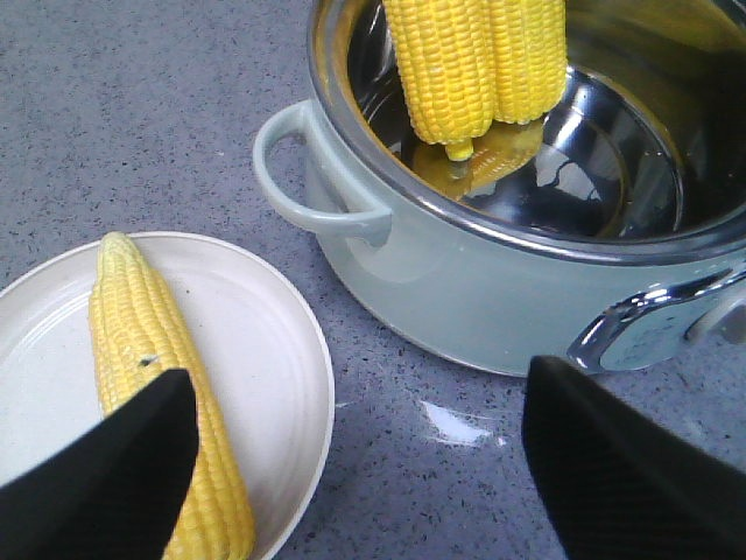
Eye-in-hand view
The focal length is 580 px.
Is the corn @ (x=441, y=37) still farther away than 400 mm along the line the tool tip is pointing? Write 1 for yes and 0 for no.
0
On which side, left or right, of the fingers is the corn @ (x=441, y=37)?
right
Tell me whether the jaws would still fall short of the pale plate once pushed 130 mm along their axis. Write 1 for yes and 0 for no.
1
